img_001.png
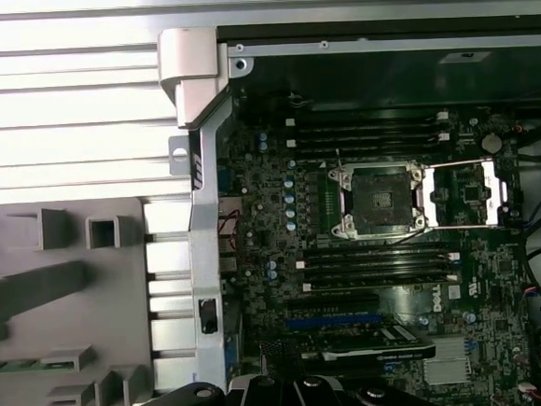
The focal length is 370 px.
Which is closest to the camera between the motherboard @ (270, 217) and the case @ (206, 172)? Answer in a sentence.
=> The case is closest.
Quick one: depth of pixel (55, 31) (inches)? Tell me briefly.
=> About 15.0 inches.
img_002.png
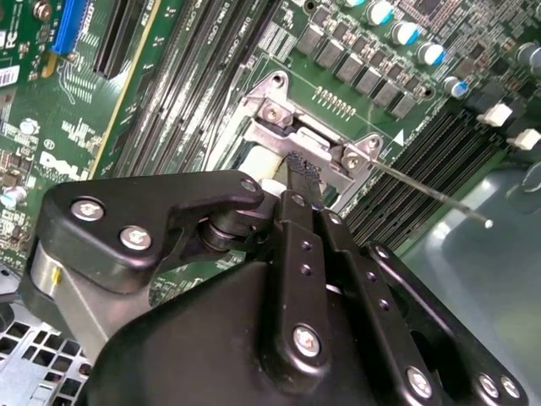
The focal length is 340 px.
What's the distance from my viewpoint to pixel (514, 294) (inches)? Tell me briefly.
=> Somewhere near 5.5 inches.
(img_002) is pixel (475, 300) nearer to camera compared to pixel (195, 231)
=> no
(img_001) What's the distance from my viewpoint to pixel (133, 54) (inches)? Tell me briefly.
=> Somewhere near 15.2 inches.
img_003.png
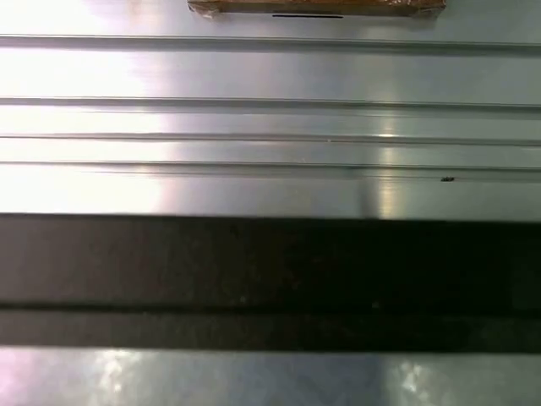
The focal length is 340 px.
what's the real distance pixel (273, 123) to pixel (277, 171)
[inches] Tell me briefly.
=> Roughly 1.2 inches in a straight line.
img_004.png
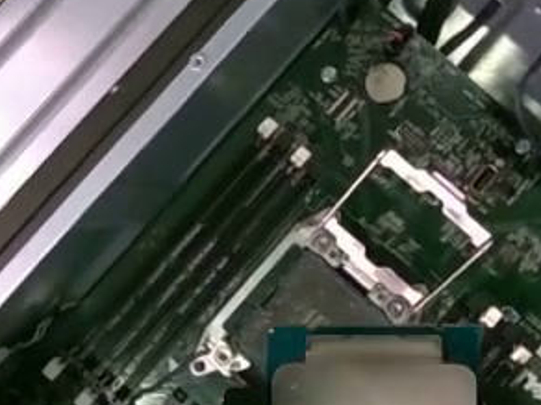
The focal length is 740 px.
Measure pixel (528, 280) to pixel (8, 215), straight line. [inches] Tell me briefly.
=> Approximately 9.5 inches.
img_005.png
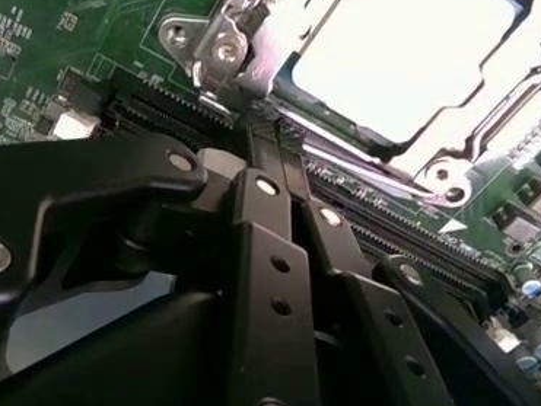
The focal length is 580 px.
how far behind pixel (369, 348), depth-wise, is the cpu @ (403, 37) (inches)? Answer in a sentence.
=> It's 2.1 inches deeper.
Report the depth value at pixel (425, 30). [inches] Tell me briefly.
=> Estimated at 5.5 inches.
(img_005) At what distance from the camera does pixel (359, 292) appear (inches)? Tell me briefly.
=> Roughly 3.9 inches.
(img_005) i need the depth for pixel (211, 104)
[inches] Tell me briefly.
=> Approximately 6.1 inches.
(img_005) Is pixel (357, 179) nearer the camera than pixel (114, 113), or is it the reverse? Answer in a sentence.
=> Pixel (114, 113) is the nearer one.
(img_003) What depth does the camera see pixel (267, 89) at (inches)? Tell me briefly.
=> About 8.3 inches.
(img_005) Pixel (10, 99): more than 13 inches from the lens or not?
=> no
